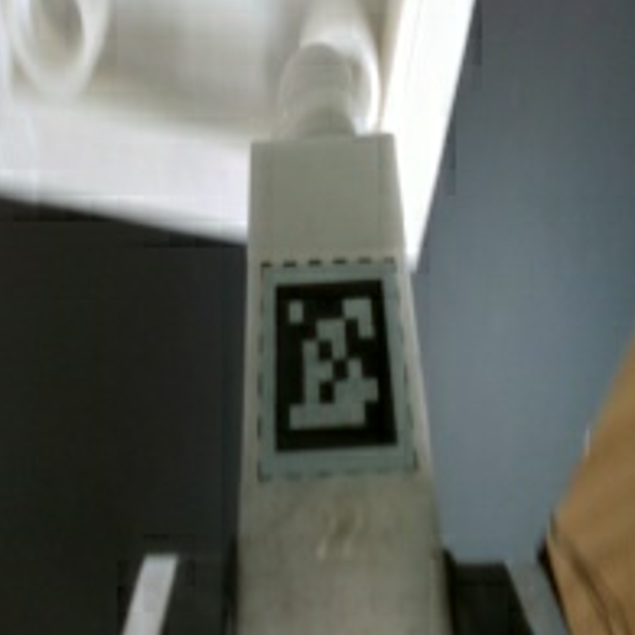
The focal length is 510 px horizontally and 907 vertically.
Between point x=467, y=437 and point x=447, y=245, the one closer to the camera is point x=447, y=245.
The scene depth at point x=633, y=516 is 156.9 cm.
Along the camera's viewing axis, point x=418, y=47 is 21.0 cm out.
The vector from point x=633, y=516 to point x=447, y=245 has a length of 159.3 cm.
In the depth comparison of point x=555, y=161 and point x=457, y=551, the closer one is point x=555, y=161.
